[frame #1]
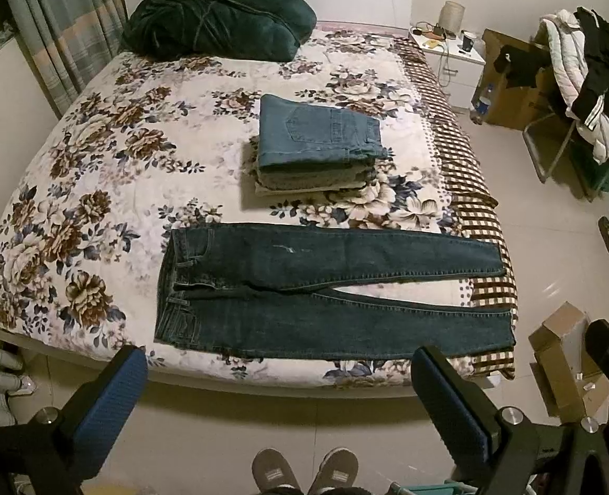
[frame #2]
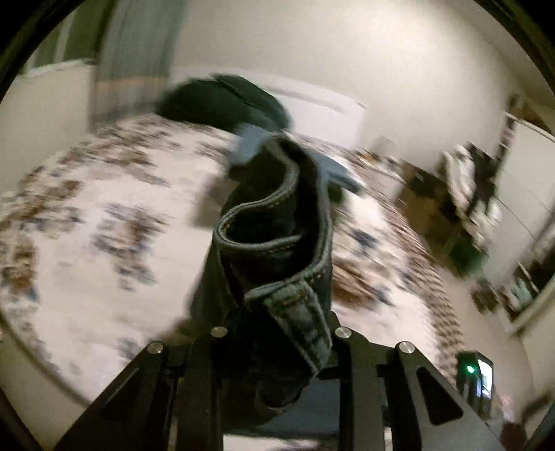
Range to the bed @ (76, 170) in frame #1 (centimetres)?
~93.8 centimetres.
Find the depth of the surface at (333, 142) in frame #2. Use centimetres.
~177.5 centimetres.
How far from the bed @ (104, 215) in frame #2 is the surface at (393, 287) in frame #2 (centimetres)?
~83.3 centimetres.
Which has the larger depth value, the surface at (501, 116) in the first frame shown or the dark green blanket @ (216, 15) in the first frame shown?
The surface at (501, 116) in the first frame shown.
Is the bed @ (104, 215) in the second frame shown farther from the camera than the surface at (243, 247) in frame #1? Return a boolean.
False
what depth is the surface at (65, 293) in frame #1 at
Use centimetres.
~73.2 centimetres.
